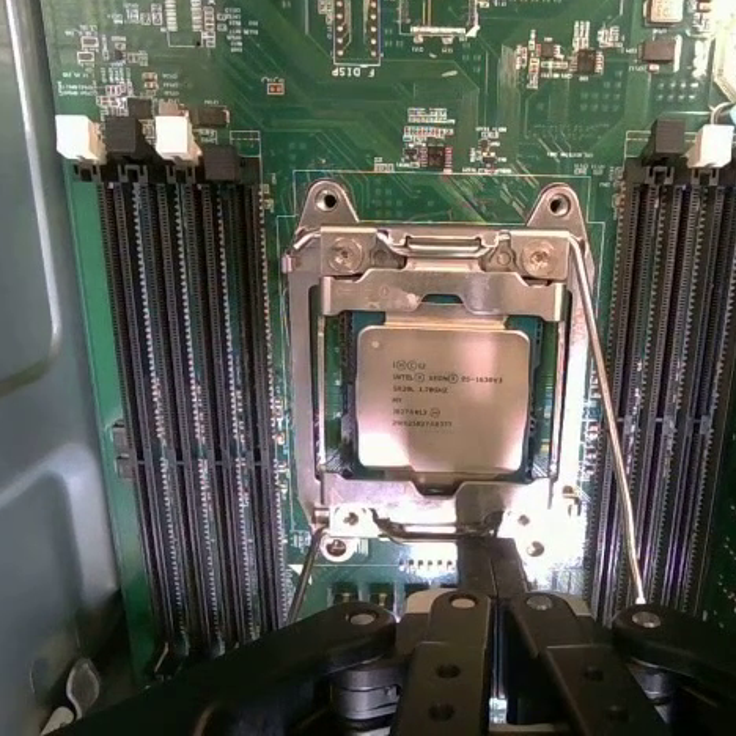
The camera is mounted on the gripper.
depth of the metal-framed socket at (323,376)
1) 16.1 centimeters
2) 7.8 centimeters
1
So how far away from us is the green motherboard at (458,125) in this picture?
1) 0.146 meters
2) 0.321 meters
1
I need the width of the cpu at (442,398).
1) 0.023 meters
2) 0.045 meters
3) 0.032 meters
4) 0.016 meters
2
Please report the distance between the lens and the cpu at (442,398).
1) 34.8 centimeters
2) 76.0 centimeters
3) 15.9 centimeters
3
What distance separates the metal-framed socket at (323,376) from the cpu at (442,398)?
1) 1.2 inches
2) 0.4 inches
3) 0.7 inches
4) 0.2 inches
1
